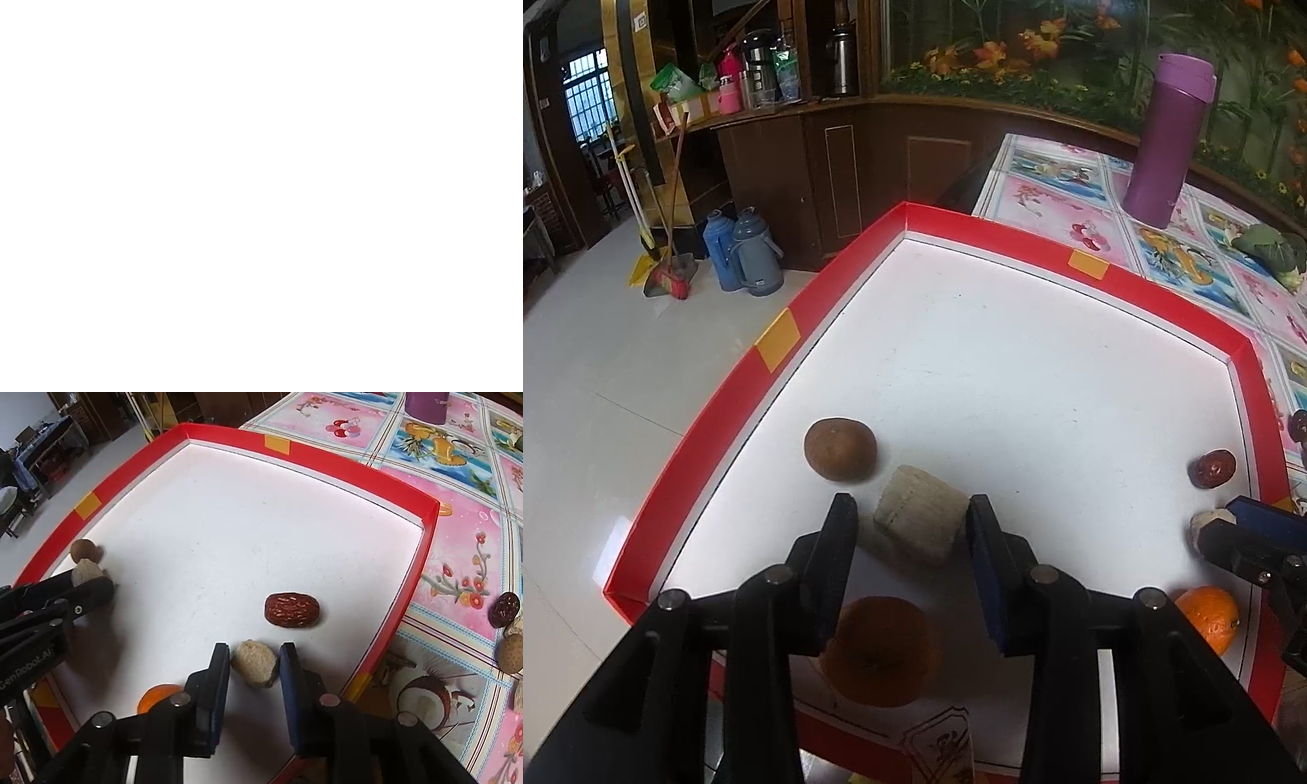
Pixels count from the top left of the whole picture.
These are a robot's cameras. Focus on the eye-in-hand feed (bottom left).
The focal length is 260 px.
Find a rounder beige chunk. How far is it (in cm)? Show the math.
Position in the image: (255, 663)
Opposite edges: (239, 645), (274, 682)
Size in the image = √((274 − 239)² + (682 − 645)²) = 51 px
Actual size ≈ 2.4 cm
Distance = focal length × actual size ÷ size in the image = 260 × 2.4 ÷ 51 = 12.2 cm
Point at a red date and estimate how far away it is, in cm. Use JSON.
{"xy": [291, 610], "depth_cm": 12.3}
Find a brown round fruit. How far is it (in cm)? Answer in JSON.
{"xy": [83, 549], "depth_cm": 17.6}
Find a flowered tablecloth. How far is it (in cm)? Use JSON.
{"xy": [465, 528], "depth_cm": 14.5}
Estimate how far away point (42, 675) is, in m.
0.083
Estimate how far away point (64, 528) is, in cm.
19.4
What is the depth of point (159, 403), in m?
1.514
